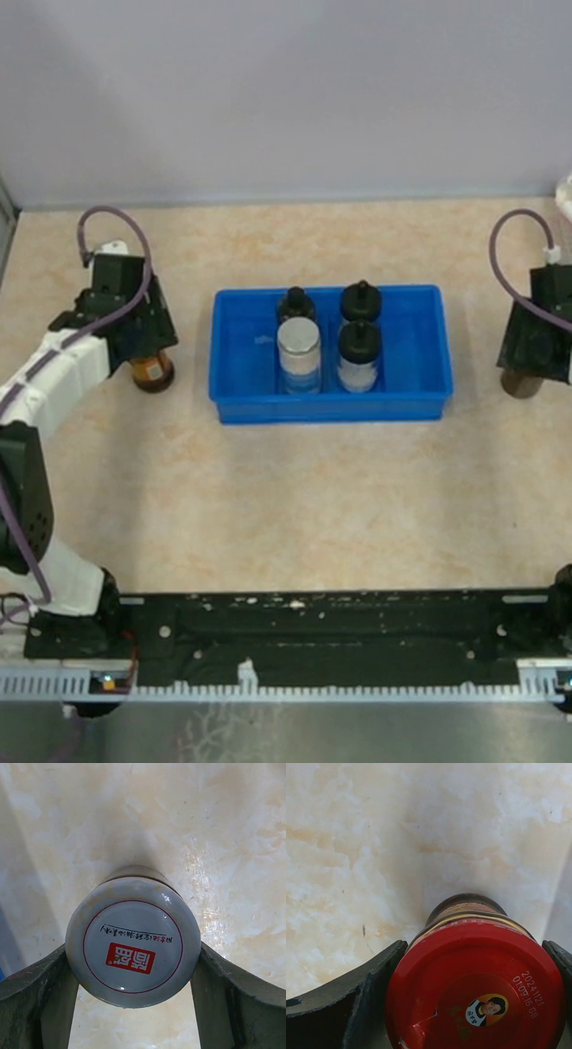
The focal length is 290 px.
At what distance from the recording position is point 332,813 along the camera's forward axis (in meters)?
0.233

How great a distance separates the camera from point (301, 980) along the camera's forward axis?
0.252 metres

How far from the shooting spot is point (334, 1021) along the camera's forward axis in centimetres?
6.9

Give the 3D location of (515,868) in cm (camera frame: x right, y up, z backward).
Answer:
(6.9, 3.0, -22.3)

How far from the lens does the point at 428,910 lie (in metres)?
0.234

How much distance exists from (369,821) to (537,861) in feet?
0.436

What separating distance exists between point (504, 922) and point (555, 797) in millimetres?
154

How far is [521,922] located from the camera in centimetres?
22.8

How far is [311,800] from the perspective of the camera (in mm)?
234

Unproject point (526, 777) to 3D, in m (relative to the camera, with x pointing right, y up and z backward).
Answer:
(0.074, 0.098, -0.214)

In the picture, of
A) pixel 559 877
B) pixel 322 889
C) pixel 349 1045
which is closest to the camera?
pixel 349 1045

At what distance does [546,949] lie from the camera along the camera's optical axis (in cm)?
12.3

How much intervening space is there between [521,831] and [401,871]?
98mm

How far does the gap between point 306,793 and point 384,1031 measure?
19.6cm

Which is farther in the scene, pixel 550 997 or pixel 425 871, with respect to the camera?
pixel 425 871

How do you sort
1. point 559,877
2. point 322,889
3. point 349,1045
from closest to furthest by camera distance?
point 349,1045
point 559,877
point 322,889

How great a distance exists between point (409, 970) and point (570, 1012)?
58 mm

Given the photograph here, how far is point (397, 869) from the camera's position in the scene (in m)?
0.233

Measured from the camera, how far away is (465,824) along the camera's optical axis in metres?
0.223

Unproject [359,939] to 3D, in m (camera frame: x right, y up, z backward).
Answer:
(-0.054, -0.027, -0.243)

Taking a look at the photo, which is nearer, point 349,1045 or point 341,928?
point 349,1045

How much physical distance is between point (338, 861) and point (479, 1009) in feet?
0.583

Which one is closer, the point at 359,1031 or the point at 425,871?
the point at 359,1031
